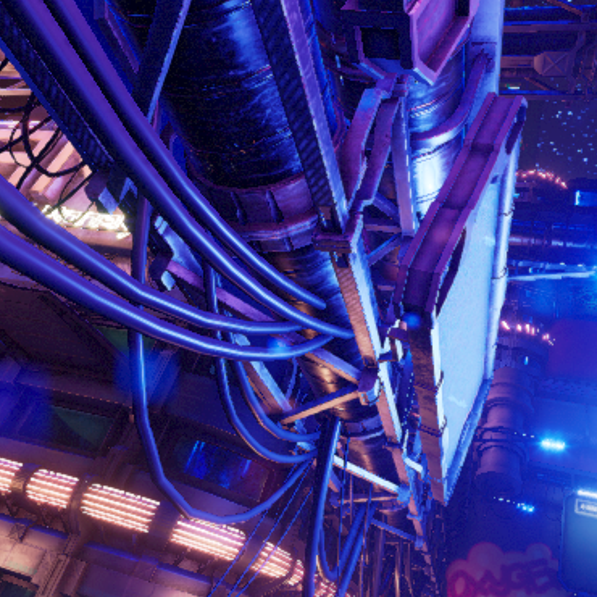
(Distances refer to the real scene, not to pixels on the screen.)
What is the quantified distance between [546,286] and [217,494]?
151 ft

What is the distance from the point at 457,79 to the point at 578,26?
35.8 ft

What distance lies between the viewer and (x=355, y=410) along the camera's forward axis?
26.5ft

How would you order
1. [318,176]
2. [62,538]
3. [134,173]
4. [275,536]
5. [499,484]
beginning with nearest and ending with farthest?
[134,173]
[318,176]
[62,538]
[275,536]
[499,484]

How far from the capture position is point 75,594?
492 inches

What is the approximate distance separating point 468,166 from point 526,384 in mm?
30246

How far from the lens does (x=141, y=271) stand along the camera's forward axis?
4872 millimetres

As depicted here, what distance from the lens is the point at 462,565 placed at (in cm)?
2892

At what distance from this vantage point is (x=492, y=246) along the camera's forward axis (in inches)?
291

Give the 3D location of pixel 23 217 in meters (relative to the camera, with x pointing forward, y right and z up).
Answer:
(2.50, -1.21, 0.35)

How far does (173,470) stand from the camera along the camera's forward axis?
1444 centimetres

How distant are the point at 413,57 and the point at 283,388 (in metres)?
6.72

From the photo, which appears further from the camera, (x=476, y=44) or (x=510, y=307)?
(x=510, y=307)

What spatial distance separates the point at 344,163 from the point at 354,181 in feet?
0.63

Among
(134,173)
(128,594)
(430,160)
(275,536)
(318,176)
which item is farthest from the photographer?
(275,536)

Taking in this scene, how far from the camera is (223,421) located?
14734 mm

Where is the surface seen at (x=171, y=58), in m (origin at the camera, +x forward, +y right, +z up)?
(3.70, -0.82, 1.60)

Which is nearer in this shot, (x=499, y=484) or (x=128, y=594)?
(x=128, y=594)

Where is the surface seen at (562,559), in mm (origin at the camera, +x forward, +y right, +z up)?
(27122, 15132, -14917)

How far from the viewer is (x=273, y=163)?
4.32 meters

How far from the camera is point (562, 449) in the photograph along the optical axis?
3302cm

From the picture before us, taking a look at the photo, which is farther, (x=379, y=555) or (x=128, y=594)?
(x=379, y=555)

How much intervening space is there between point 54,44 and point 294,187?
97.2 inches
